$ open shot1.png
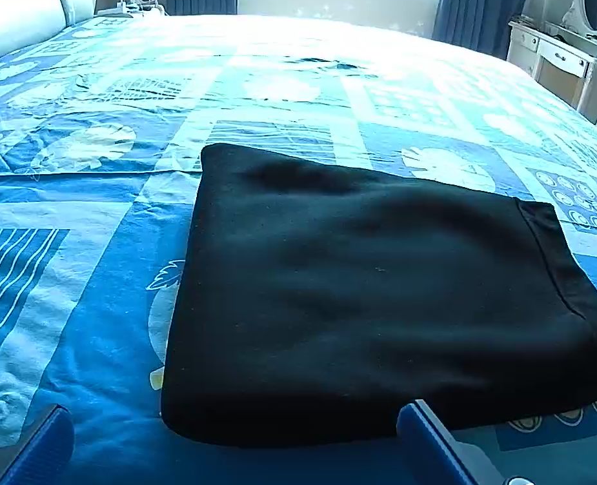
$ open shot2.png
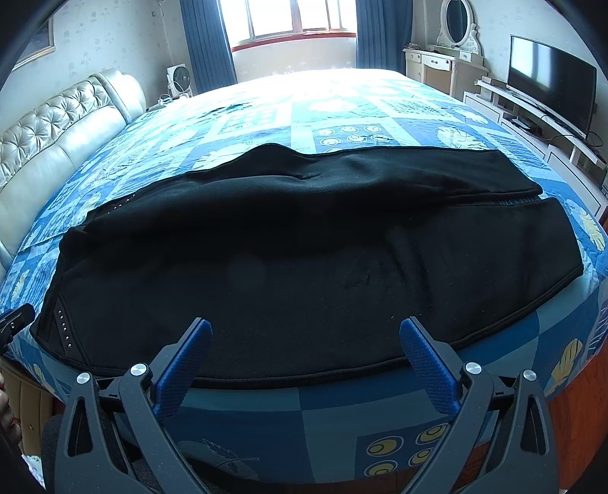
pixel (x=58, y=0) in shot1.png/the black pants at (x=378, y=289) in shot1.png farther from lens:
Pixel (x=58, y=0) in shot1.png
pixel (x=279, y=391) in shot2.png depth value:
13.6 centimeters
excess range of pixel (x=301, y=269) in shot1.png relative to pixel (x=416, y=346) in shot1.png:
3.0 centimeters
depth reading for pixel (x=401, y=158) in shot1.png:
44.4 centimeters
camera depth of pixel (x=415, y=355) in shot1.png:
19.3 centimeters
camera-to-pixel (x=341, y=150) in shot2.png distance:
31.4 centimeters
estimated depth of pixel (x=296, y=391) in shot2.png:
13.5 centimeters
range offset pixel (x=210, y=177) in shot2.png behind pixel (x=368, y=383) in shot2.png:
17.0 centimeters
